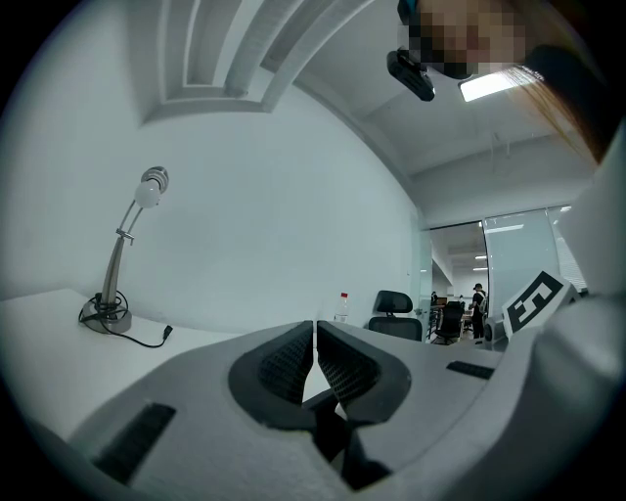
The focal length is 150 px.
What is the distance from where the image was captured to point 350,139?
1.127 metres

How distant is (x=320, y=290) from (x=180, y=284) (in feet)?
2.027

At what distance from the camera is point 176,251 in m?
0.406

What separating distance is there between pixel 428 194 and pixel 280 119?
296.9 cm

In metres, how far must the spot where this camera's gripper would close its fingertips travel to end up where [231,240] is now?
0.538

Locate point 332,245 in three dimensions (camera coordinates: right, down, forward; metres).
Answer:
(0.104, -0.028, 0.838)

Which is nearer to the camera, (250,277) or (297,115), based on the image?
(250,277)

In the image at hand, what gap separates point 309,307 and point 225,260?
44.6cm

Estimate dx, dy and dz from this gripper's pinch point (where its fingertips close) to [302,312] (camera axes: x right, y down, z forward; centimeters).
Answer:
(-6.2, 25.1, 57.2)

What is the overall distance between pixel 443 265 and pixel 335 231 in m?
5.246

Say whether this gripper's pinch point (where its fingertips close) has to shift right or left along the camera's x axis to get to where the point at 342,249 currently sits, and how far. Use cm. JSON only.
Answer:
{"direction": "right", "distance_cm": 16.9}

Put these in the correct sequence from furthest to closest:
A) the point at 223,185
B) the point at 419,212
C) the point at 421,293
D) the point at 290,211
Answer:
the point at 419,212 > the point at 421,293 > the point at 290,211 > the point at 223,185

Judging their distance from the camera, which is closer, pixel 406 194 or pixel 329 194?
pixel 329 194

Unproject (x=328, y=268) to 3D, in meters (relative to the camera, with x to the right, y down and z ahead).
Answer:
(0.079, 0.103, 0.805)

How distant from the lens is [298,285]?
2.246 ft

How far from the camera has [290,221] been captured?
691 mm

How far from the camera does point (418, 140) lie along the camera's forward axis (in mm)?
1856

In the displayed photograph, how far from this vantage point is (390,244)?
4.279 feet

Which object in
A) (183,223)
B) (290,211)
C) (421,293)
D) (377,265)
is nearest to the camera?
(183,223)

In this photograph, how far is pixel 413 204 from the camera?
6.436 ft

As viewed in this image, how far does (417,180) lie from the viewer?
255.7 cm

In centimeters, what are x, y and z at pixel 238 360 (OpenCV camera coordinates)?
(-3.2, 4.7, 5.0)

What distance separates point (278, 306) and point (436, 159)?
3.512 metres

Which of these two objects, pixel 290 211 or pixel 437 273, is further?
pixel 437 273

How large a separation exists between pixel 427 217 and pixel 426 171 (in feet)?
3.499

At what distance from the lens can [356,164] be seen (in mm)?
1105

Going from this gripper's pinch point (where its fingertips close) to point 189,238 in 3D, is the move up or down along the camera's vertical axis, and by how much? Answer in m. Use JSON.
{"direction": "up", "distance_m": 0.096}
